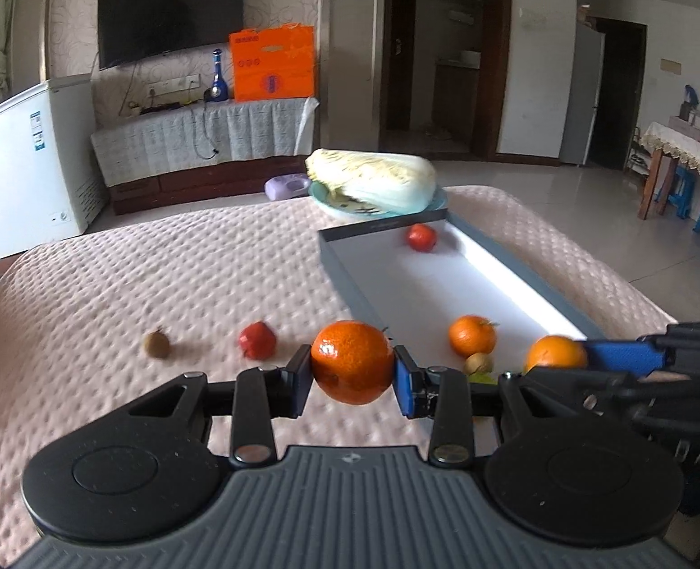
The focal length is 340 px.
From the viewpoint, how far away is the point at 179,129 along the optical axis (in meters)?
1.412

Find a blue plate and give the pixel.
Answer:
[329, 203]

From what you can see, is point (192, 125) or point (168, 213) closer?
point (192, 125)

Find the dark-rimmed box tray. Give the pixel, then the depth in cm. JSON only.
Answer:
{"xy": [381, 226], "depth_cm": 38.9}

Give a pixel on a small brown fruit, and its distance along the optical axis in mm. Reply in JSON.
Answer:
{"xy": [478, 363], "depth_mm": 237}

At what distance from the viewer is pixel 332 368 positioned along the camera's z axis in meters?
0.135

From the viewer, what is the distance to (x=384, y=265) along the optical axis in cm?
37.7

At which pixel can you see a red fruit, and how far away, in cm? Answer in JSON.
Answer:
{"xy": [258, 339], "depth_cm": 25.9}

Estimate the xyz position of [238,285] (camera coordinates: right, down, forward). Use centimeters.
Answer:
(-12.1, 0.1, 35.3)

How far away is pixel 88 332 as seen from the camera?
278mm

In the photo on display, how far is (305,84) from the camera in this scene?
57.15 inches

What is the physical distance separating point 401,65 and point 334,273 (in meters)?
3.369

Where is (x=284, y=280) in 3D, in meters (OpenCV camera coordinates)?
(-0.071, -0.005, 0.360)

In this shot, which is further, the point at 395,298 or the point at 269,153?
the point at 269,153

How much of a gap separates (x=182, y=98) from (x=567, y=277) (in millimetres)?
2136

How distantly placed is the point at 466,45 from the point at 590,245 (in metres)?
2.640

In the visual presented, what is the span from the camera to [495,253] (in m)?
0.348

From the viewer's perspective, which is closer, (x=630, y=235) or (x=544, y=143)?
(x=630, y=235)

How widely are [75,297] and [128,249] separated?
115 millimetres

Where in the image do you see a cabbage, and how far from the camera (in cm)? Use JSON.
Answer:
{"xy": [372, 176], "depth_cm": 45.2}

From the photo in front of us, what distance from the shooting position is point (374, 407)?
237mm

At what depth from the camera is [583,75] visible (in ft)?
6.798
